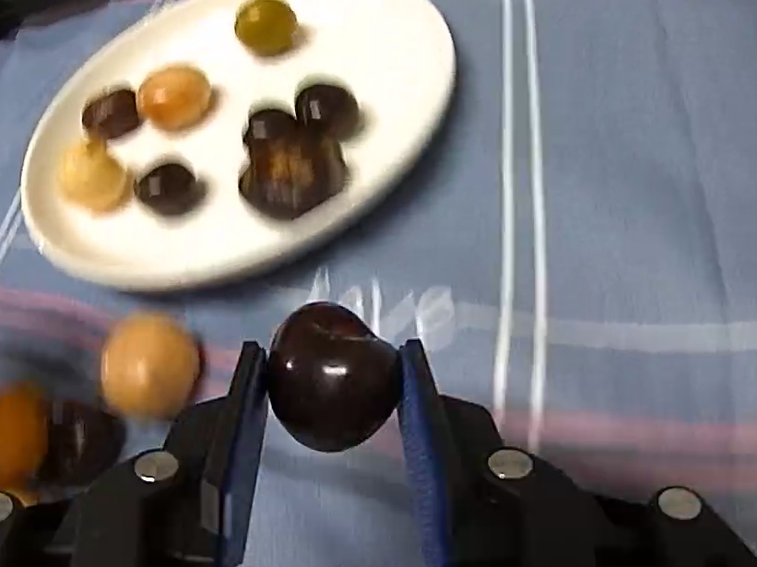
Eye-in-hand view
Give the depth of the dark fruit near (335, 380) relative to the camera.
10.9 cm
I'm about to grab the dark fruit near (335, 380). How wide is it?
2.9 cm
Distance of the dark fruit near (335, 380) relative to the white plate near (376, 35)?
25.9 cm
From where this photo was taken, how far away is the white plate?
32.6 cm
